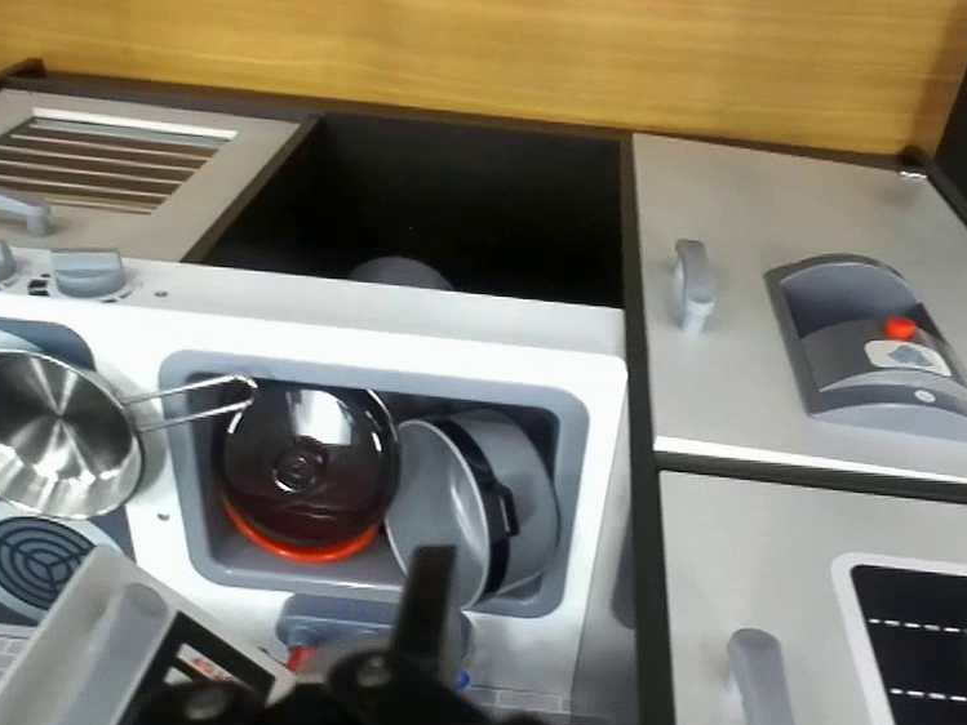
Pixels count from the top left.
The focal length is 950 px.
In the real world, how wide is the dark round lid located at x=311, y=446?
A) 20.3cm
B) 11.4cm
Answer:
B)
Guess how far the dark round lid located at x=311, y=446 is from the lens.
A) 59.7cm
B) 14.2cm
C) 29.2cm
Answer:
A)
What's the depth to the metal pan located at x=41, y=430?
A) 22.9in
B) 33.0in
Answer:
A)
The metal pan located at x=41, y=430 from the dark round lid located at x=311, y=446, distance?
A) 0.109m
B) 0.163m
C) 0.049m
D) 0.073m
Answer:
B)
